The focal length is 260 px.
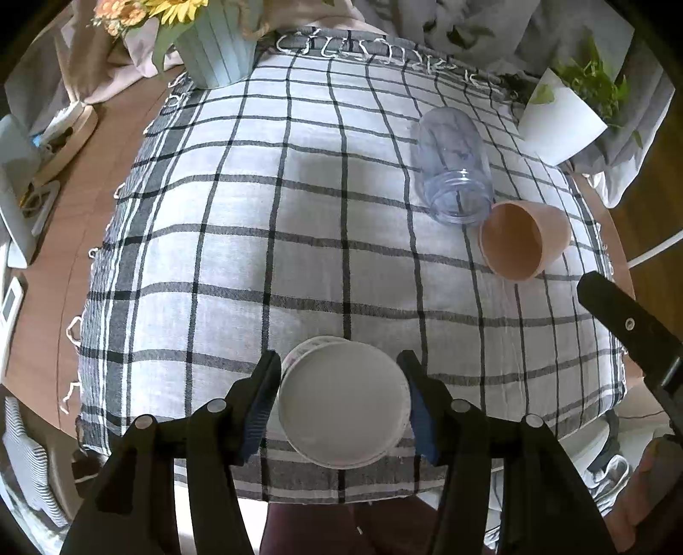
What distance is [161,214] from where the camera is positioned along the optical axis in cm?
19.7

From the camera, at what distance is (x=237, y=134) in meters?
0.235

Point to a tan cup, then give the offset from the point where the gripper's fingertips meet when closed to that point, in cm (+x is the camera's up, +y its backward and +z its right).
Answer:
(523,239), offset (7.9, -5.5, 16.2)

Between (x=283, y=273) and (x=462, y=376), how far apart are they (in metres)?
0.166

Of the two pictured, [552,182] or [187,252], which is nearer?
[187,252]

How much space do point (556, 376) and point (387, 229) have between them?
0.244 meters

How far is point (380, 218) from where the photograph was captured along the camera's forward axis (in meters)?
0.222

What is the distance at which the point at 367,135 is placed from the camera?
0.256m

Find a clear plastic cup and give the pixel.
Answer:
[452, 166]

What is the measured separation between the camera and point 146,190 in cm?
20.2

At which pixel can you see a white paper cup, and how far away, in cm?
(343, 403), 8.8 cm

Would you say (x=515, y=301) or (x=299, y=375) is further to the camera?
(x=515, y=301)

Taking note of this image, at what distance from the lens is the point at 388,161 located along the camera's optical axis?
0.806ft

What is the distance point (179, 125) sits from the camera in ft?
0.767

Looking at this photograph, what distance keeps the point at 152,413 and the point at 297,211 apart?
207mm

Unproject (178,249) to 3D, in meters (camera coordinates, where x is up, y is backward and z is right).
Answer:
(0.034, -0.190, -0.135)

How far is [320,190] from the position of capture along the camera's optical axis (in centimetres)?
22.3

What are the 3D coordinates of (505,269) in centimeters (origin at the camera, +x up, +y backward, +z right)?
(1.9, -20.7, 15.4)

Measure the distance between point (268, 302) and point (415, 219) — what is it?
148 millimetres

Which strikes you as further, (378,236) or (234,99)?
(234,99)
